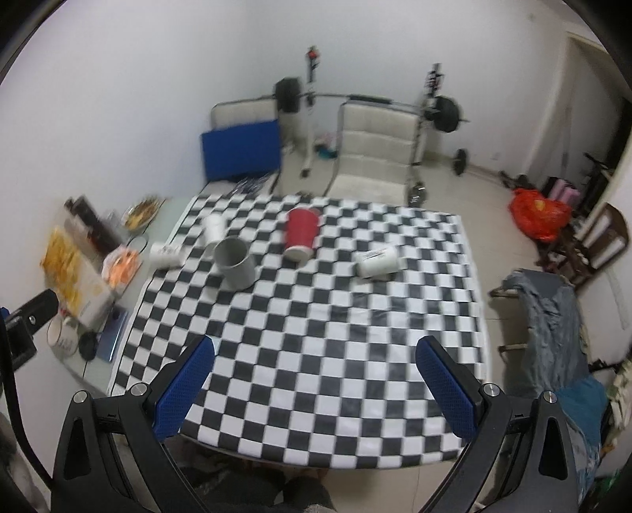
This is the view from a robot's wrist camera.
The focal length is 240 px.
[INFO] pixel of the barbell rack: column 431, row 106
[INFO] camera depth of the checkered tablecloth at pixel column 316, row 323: 51 cm
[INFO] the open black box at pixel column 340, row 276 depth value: open black box not found
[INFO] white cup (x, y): column 375, row 262
